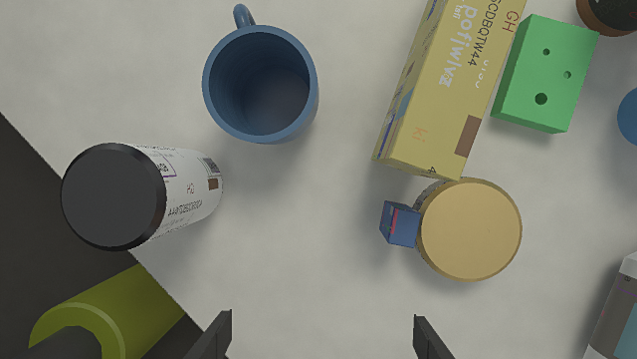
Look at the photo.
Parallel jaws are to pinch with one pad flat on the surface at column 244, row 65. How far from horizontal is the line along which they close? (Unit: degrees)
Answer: About 3°.
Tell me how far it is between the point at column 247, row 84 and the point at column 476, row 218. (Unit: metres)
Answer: About 0.221 m.
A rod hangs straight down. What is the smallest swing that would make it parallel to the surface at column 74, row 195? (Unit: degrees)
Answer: About 90°.
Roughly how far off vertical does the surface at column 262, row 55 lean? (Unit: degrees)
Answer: About 3°.
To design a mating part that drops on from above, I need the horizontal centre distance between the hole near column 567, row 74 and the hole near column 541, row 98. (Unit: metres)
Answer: About 0.028 m.
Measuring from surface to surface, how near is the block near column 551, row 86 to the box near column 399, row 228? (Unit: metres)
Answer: About 0.105 m.
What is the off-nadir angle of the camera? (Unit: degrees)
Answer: About 4°.
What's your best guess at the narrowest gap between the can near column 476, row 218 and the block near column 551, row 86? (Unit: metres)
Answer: About 0.056 m.
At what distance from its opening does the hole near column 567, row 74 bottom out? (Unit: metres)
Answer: About 0.004 m.
